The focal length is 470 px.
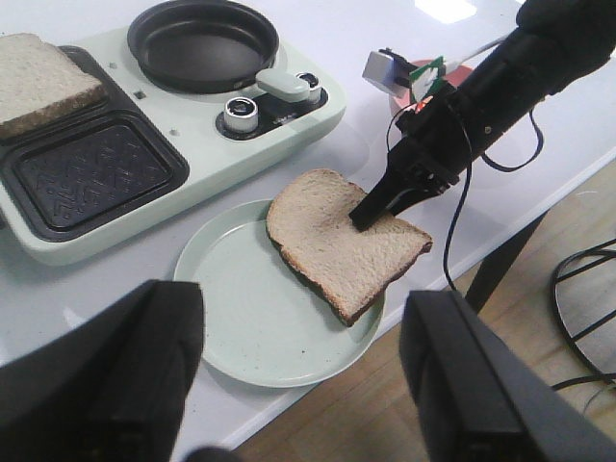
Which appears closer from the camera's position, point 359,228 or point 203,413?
point 203,413

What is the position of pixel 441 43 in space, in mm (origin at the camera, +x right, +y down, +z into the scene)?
(201, -252, 723)

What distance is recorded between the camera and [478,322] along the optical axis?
97mm

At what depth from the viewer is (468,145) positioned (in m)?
0.378

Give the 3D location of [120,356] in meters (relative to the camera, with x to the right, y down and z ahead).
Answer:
(-0.034, 0.026, 0.085)

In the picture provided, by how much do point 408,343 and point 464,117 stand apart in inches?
11.80

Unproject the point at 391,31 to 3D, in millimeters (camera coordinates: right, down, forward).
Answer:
(127, -275, 732)

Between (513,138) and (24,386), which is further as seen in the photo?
(513,138)

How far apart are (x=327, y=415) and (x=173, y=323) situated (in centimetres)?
112.1

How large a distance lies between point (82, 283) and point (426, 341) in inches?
15.36

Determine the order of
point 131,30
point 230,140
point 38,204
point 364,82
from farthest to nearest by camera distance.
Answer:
point 364,82 > point 131,30 > point 230,140 > point 38,204

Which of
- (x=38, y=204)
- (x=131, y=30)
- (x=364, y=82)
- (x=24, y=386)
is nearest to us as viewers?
(x=24, y=386)

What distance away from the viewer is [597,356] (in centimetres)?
128.3

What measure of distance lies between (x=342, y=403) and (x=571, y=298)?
764mm

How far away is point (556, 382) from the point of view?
123.2 centimetres

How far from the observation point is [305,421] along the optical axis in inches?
43.39

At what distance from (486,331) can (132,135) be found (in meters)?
0.427

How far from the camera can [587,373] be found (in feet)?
4.121

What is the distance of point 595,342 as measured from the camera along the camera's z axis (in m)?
1.309

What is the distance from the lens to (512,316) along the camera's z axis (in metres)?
1.347

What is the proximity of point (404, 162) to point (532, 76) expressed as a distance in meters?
0.111

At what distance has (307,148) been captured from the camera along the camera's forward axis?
550 millimetres

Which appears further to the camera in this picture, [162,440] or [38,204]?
[38,204]
